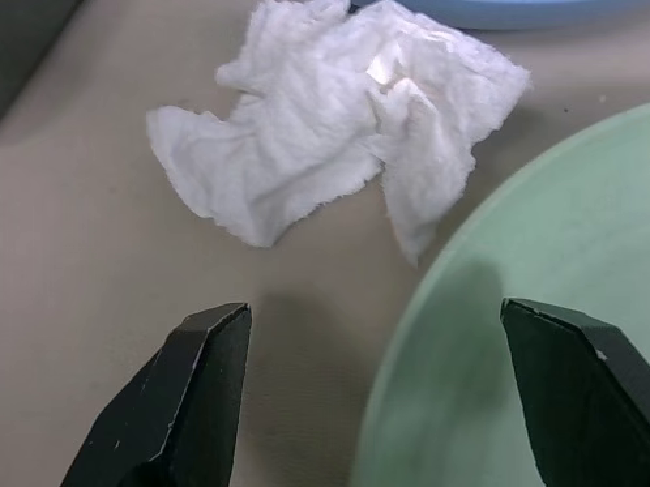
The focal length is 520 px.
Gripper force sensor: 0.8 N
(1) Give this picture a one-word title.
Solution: Tabletop
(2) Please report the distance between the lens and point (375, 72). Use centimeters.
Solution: It's about 10.8 centimetres away.
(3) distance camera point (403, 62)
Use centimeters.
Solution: I'd say 10.8 centimetres.
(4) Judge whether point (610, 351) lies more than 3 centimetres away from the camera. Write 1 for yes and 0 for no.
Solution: 1
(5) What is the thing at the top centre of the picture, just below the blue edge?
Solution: A crumpled white tissue
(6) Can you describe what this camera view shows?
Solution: A crumpled white tissue lies on a grayish-beige surface, next to a pale green round object that looks like a plate. Two dark gripper fingers reach in from the bottom of the view, and part of a blue object shows at the top edge.
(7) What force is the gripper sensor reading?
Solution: The gripper force sensor reads 0.8 N.
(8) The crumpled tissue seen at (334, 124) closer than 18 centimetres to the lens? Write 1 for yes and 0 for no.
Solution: 1
